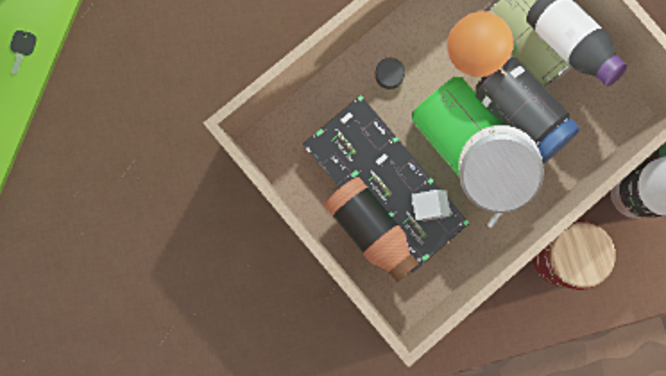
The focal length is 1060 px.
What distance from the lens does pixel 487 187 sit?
106.3 cm

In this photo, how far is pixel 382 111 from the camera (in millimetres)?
1185

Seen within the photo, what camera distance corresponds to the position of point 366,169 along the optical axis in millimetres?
1144

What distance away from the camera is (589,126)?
118.2 centimetres

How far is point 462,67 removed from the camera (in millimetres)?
1058

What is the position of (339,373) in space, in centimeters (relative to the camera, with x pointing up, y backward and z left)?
(-20.0, -117.5, -0.8)

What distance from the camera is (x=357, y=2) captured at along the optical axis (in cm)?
102.3

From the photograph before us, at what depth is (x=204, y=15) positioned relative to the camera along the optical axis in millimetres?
1196

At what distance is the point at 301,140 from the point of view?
1185mm

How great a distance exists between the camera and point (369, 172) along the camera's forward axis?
114.3 centimetres
